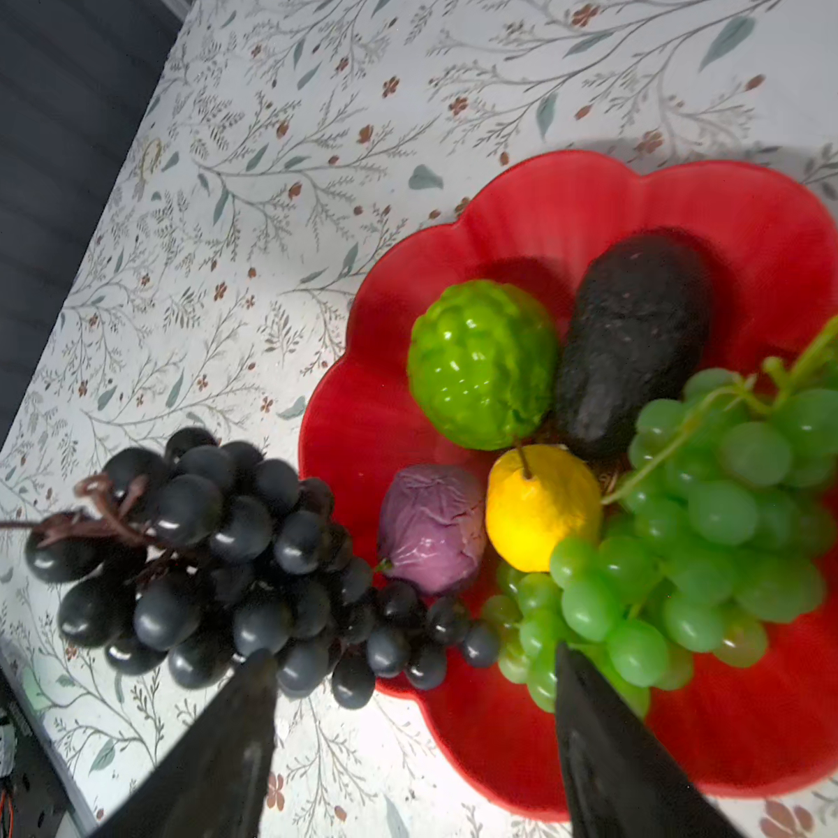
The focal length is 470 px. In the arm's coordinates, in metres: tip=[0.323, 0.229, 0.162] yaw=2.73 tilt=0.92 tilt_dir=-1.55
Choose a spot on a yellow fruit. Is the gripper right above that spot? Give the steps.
Yellow fruit: pixel (542, 508)
Spot straight below the gripper: (539, 633)
Gap right in the image ≈ 0.007 m
Gap up in the image ≈ 0.042 m
Image right, in the arm's axes = (cos(yaw), sin(yaw)) = (cos(2.73), sin(2.73)) = (-0.916, 0.400)
Image up, in the arm's axes = (-sin(yaw), cos(yaw)) = (-0.400, -0.916)
Move = gap right × image right + gap up × image up = 0.007 × (-0.916, 0.400) + 0.042 × (-0.400, -0.916) = (-0.023, -0.036) m
New position = tip + move = (0.323, 0.229) + (-0.023, -0.036) = (0.300, 0.193) m
Distance to move = √((-0.023)² + (-0.036)²) = 0.043 m
Lined up (within 0.02 m)? 0.043 ≥ 0.02, so no
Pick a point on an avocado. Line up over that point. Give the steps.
Avocado: pixel (644, 295)
Spot straight below the gripper: (539, 633)
Gap right in the image ≈ 0.054 m
Gap up in the image ≈ 0.115 m
Image right, in the arm's axes = (cos(yaw), sin(yaw)) = (cos(2.73), sin(2.73)) = (-0.916, 0.400)
Image up, in the arm's axes = (-sin(yaw), cos(yaw)) = (-0.400, -0.916)
Move = gap right × image right + gap up × image up = 0.054 × (-0.916, 0.400) + 0.115 × (-0.400, -0.916) = (-0.095, -0.084) m
New position = tip + move = (0.323, 0.229) + (-0.095, -0.084) = (0.228, 0.145) m
Distance to move = √((-0.095)² + (-0.084)²) = 0.127 m
Lined up already (within 0.02 m)? 0.127 ≥ 0.02, so no
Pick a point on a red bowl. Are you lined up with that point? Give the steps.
Red bowl: pixel (760, 728)
Spot straight below the gripper: (539, 633)
Gap right in the image ≈ 0.065 m
Gap up in the image ≈ -0.025 m
Image right, in the arm's axes = (cos(yaw), sin(yaw)) = (cos(2.73), sin(2.73)) = (-0.916, 0.400)
Image up, in the arm's axes = (-sin(yaw), cos(yaw)) = (-0.400, -0.916)
Move = gap right × image right + gap up × image up = 0.065 × (-0.916, 0.400) + (-0.025) × (-0.400, -0.916) = (-0.050, 0.049) m
New position = tip + move = (0.323, 0.229) + (-0.050, 0.049) = (0.273, 0.278) m
Distance to move = √((-0.050)² + 0.049²) = 0.070 m
Lined up (within 0.02 m)? 0.070 ≥ 0.02, so no
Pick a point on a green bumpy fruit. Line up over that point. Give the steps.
Green bumpy fruit: pixel (481, 364)
Spot straight below the gripper: (539, 633)
Gap right in the image ≈ -0.011 m
Gap up in the image ≈ 0.097 m
Image right, in the arm's axes = (cos(yaw), sin(yaw)) = (cos(2.73), sin(2.73)) = (-0.916, 0.400)
Image up, in the arm's axes = (-sin(yaw), cos(yaw)) = (-0.400, -0.916)
Move = gap right × image right + gap up × image up = -0.011 × (-0.916, 0.400) + 0.097 × (-0.400, -0.916) = (-0.029, -0.093) m
New position = tip + move = (0.323, 0.229) + (-0.029, -0.093) = (0.294, 0.136) m
Distance to move = √((-0.029)² + (-0.093)²) = 0.097 m
Lined up already (within 0.02 m)? 0.097 ≥ 0.02, so no
